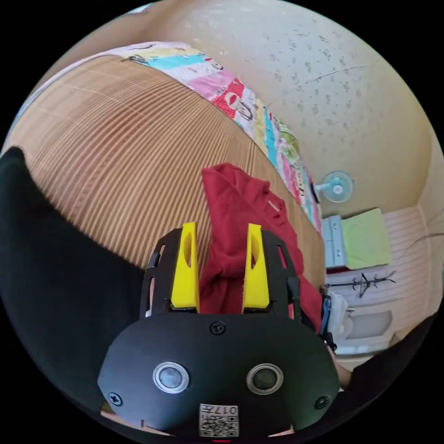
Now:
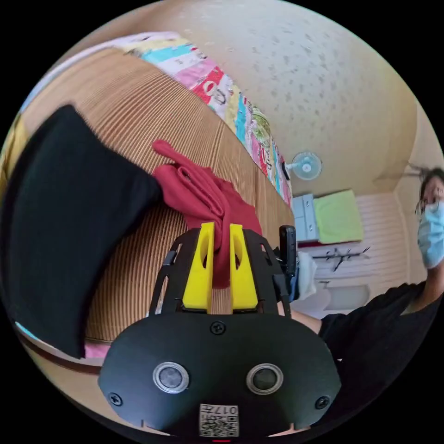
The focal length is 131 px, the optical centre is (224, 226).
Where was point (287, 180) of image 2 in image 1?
[317, 203]
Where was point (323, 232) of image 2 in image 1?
[350, 257]
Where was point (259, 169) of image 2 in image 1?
[293, 197]
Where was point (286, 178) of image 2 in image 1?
[316, 202]
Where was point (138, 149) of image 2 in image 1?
[123, 197]
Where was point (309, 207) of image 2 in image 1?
[337, 230]
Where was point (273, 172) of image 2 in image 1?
[305, 199]
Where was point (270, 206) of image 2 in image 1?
[305, 242]
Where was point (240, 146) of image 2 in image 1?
[273, 171]
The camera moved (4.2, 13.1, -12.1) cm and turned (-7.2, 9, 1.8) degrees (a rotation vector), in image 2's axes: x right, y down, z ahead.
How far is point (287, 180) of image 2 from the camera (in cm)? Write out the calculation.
Same point in image 1: (317, 203)
Lens distortion: too large to triangulate
Depth by eye ≈ 152.8 cm
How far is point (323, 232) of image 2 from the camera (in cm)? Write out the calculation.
Same point in image 1: (350, 257)
Lens distortion: too large to triangulate
Depth by eye ≈ 210.0 cm
